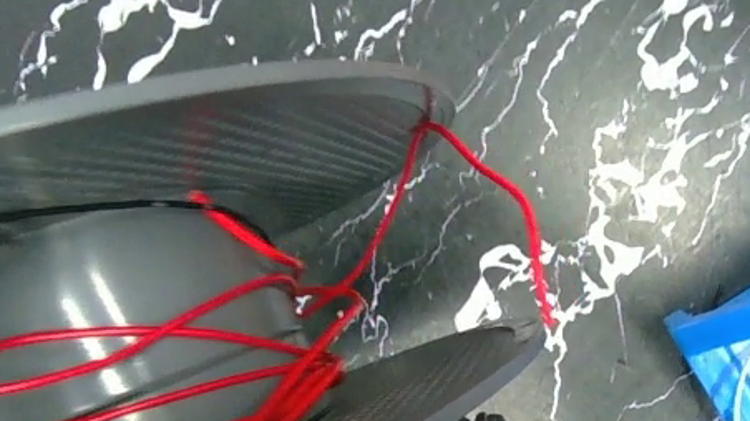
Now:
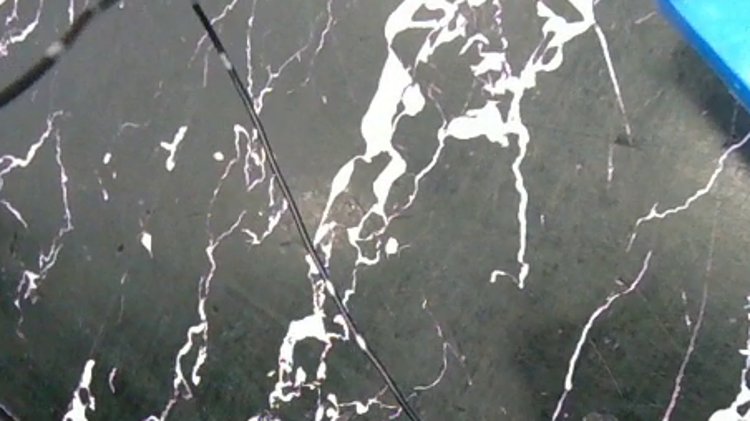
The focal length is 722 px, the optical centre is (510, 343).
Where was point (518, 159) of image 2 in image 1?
[558, 360]
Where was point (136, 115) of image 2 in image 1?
hidden
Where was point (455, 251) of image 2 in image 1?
[510, 406]
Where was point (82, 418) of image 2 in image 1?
out of view
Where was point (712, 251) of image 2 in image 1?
out of view
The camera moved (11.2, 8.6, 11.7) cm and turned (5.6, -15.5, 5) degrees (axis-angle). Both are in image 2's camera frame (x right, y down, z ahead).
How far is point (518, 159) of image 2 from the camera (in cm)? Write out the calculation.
In image 1: (558, 360)
Lens distortion: small
Corrected for the turn = (558, 360) rotated by (-5.6, 15.5, -5) degrees = (769, 421)
Parallax in y = 421 - 159 = 262 px
Pixels from centre = 421 - 343 = 78 px
Depth = (focal length * move down - pixels from centre * move ahead) / parallax = (722 * 8.6 - 78 * 11.7) / 262 = (6209.2 - 912.6) / 262 = 5296.6 / 262 = 20.2 cm
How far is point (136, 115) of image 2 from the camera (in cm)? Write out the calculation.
In image 1: hidden, so can't triangulate
Depth ~ 25.0 cm
